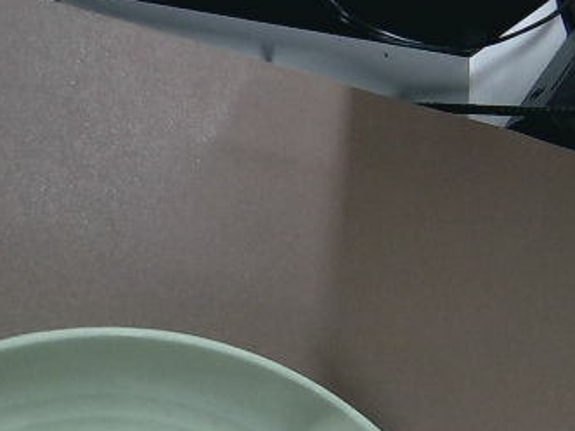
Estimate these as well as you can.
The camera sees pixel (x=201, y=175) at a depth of 0.258 m.
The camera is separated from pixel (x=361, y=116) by 0.287 m.
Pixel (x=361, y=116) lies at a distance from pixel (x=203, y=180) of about 0.065 m.
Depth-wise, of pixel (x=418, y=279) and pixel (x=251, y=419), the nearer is pixel (x=251, y=419).
